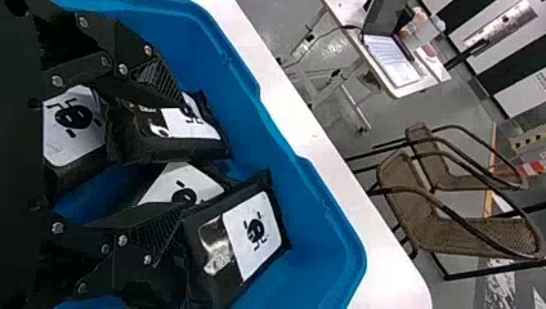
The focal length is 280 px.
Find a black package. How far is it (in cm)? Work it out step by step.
Position in the image: (233, 237)
Opposite edges: (208, 201), (250, 283)
Apparent span = sqrt((250 - 208)^2 + (283 - 201)^2) = 92 px
True span ≈ 7.6 cm
Distance from the camera = focal length * true span / apparent span = 280 * 7.6 / 92 = 23.1 cm
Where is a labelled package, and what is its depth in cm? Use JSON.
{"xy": [153, 135], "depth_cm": 20.1}
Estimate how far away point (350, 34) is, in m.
0.986
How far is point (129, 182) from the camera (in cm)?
24.0
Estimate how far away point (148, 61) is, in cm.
13.9
